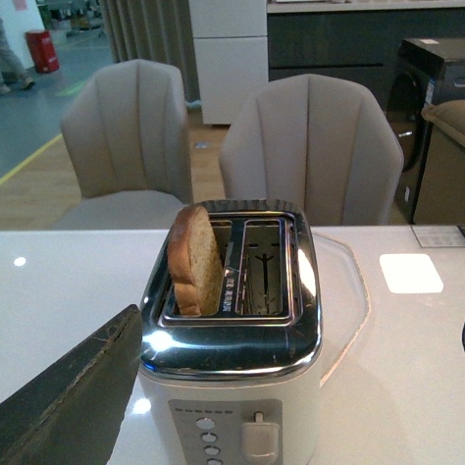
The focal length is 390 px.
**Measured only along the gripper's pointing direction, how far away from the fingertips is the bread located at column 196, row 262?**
20.5cm

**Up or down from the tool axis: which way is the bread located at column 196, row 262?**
down

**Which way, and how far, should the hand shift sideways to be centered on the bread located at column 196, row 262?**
left by 7.2cm

